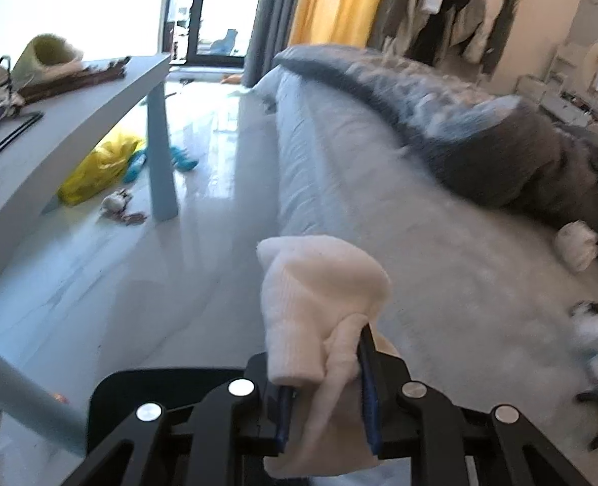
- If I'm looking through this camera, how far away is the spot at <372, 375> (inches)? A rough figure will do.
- approximately 3 inches
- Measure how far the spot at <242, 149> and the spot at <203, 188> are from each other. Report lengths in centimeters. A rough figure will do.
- approximately 30 centimeters
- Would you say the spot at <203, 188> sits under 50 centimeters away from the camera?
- no
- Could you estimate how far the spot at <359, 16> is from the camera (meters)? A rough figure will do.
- approximately 1.43 meters
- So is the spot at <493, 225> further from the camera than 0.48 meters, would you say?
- no
